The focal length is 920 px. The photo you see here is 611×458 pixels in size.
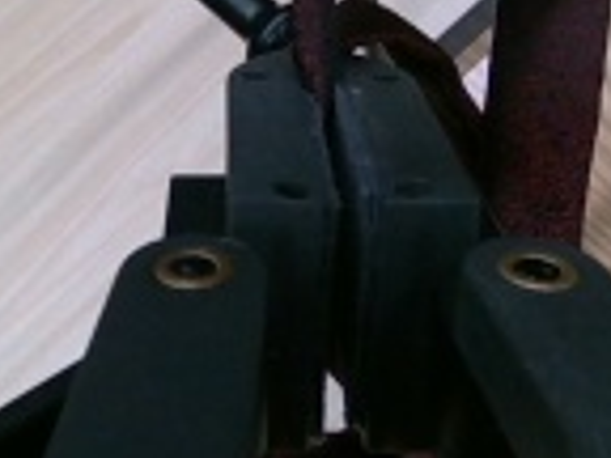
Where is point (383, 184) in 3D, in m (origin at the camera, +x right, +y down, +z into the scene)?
(0.007, -0.004, 0.085)

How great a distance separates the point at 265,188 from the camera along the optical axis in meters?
0.09

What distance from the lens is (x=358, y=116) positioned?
98 millimetres

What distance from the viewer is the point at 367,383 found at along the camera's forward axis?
0.09 metres

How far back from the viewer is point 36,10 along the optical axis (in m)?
0.38

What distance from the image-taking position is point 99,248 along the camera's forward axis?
339mm

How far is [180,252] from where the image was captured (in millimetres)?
78

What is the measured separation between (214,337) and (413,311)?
0.02 meters

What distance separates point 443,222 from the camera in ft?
0.28

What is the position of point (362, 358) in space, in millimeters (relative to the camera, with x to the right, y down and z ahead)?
(5, 12, 87)

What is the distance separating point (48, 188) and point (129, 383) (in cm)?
30.2

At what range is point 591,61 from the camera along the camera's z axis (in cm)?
13.1

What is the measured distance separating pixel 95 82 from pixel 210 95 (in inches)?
1.97

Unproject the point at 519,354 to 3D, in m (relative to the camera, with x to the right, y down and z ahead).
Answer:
(0.015, 0.009, 0.068)

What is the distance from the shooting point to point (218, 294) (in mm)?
73

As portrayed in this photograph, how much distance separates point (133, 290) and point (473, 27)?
0.887ft

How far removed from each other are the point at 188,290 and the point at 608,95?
0.26m
